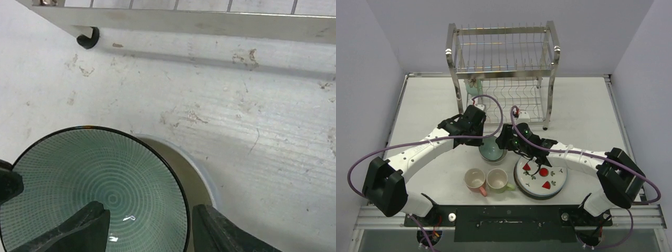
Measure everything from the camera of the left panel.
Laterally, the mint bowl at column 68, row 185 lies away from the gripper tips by 5.1 cm to the left.
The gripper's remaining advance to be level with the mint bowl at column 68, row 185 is 3.7 cm.
